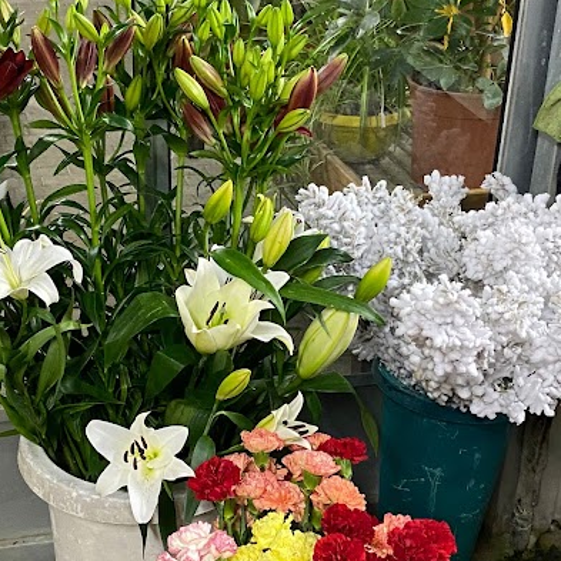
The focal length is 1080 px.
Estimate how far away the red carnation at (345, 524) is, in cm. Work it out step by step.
Edge pixels: (322, 516), (374, 530)
Real span ≈ 7.6 cm
Span in pixels = √((374 - 322)² + (530 - 516)²) = 54 px
Distance from the camera = focal length × real span / span in pixels = 1080 × 7.6 / 54 = 152.0 cm
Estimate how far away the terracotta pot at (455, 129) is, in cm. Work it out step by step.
Edge pixels: (469, 92), (469, 188)
Real span ≈ 21.0 cm
Span in pixels = 188 - 92 = 96 px
Distance from the camera = focal length × real span / span in pixels = 1080 × 21.0 / 96 = 236.2 cm
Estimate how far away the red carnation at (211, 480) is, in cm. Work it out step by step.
Edge pixels: (188, 480), (240, 480)
Real span ≈ 7.7 cm
Span in pixels = 240 - 188 = 52 px
Distance from the camera = focal length × real span / span in pixels = 1080 × 7.7 / 52 = 159.9 cm
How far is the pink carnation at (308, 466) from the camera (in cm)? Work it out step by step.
Edge pixels: (284, 465), (335, 462)
Real span ≈ 7.7 cm
Span in pixels = √((335 - 284)² + (465 - 462)²) = 51 px
Distance from the camera = focal length × real span / span in pixels = 1080 × 7.7 / 51 = 163.1 cm
